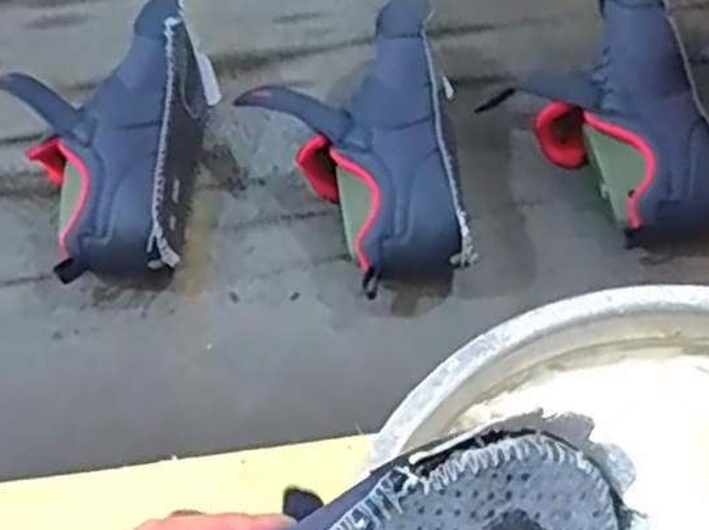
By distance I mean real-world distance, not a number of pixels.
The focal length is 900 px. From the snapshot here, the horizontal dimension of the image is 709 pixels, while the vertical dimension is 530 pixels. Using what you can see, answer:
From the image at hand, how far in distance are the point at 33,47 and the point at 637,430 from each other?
59.9 cm

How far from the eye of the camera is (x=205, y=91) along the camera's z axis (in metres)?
0.733

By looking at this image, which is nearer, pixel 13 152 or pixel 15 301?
pixel 15 301

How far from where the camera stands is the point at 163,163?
0.624 metres

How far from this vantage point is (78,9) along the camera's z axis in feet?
2.638

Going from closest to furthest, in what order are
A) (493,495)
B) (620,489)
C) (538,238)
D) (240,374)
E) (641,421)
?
(493,495)
(620,489)
(641,421)
(240,374)
(538,238)

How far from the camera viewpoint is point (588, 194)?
67.6cm

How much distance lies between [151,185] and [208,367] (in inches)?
5.02

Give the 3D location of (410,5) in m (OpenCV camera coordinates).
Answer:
(0.041, -0.191, 0.672)

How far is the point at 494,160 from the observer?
0.690 metres

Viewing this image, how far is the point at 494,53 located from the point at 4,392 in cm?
46.4

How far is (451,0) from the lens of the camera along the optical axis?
0.797m

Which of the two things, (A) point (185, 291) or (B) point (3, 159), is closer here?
(A) point (185, 291)

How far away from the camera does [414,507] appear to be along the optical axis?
266mm

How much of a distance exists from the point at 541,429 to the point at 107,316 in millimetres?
404

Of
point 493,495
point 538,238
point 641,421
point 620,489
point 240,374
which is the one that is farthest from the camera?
point 538,238

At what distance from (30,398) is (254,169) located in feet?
0.781

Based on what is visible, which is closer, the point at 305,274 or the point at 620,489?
the point at 620,489

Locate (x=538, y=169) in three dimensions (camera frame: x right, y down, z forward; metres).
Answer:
(0.140, -0.072, 0.687)

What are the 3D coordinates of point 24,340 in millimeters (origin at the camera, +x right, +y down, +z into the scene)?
(-227, 52, 610)

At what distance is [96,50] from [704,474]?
23.29 inches

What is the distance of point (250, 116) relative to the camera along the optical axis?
721mm

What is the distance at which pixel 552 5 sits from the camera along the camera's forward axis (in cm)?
79.5
